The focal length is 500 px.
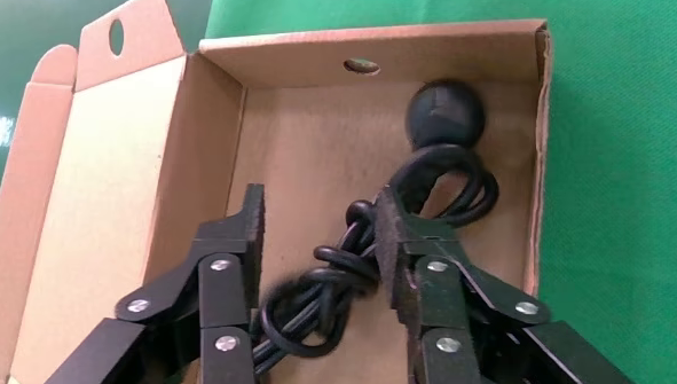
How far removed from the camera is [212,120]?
0.966 ft

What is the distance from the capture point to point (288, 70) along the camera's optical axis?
0.28 meters

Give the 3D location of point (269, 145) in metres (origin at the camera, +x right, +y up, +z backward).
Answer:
(-0.042, 0.029, -0.302)

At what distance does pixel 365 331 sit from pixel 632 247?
12.8 centimetres

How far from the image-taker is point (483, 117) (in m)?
0.25

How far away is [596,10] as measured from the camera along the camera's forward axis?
253mm

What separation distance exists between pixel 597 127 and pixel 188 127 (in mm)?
209

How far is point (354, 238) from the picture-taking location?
24.9 centimetres

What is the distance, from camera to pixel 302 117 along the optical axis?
0.30 m

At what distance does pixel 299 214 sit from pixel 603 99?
0.16 m

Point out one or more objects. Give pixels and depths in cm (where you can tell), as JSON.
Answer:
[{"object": "plug", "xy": [445, 111], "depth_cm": 24.6}, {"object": "cord", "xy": [321, 282]}]

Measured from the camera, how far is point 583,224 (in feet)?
0.78

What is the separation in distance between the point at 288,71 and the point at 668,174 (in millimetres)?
191

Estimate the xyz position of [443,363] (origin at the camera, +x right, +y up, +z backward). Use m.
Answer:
(0.019, -0.032, -0.095)

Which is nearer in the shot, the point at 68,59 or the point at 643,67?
the point at 643,67

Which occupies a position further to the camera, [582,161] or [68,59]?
[68,59]

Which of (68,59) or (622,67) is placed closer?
(622,67)

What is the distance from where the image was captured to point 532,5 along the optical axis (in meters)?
0.26
